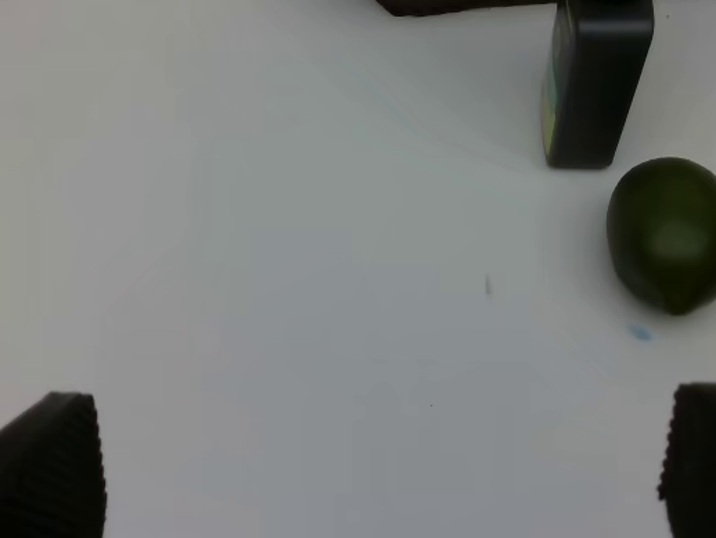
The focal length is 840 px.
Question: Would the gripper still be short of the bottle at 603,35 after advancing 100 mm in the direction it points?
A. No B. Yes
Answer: B.

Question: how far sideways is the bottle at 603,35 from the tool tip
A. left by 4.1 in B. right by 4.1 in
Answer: B.

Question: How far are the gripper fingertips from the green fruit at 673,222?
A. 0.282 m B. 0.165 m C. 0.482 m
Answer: A.

